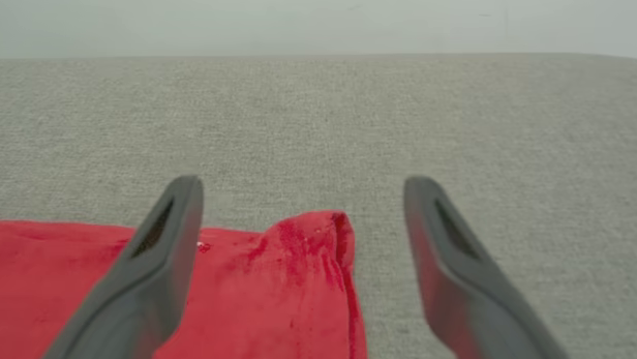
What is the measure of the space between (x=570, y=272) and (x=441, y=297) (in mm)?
158

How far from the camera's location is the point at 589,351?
0.19 m

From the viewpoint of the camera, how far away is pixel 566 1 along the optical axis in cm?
54.1

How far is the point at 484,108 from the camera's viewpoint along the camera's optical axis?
32.2 cm

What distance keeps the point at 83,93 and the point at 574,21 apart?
19.75 inches

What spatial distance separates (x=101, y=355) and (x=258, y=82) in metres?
0.30

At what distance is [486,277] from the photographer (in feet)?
0.27

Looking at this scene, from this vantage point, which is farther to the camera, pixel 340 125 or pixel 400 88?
pixel 400 88

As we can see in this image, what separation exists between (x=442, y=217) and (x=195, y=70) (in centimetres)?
30.9

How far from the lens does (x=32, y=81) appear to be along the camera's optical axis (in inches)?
14.22

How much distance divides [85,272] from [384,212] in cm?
13.4

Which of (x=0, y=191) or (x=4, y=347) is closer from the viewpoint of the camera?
(x=4, y=347)

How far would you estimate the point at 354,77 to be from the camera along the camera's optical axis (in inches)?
14.21

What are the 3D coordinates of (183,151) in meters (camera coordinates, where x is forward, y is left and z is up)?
(0.276, 0.074, 0.016)

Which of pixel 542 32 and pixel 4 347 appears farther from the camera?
pixel 542 32

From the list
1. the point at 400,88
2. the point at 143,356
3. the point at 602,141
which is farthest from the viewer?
the point at 400,88

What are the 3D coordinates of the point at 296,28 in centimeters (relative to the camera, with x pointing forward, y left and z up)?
(55.5, 2.5, 16.7)

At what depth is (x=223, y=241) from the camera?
0.714ft

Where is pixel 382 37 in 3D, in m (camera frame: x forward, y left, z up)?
(0.563, -0.070, 0.158)

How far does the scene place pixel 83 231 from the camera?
0.732 feet

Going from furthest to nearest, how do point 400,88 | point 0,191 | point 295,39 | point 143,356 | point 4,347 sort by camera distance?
1. point 295,39
2. point 400,88
3. point 0,191
4. point 4,347
5. point 143,356

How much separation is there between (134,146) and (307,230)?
125 mm

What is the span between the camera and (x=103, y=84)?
35.2cm
